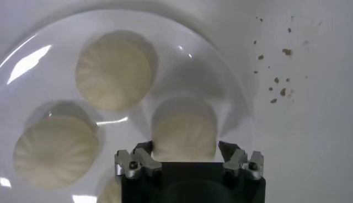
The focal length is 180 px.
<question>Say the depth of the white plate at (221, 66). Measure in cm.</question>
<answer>About 22.6 centimeters.</answer>
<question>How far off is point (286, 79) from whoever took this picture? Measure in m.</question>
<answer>About 0.250 meters.</answer>
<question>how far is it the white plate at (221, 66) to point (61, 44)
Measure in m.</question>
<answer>About 0.186 meters.</answer>
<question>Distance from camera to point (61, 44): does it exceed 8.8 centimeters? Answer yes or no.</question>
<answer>Yes.</answer>
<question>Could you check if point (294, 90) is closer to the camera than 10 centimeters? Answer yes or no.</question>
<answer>No.</answer>
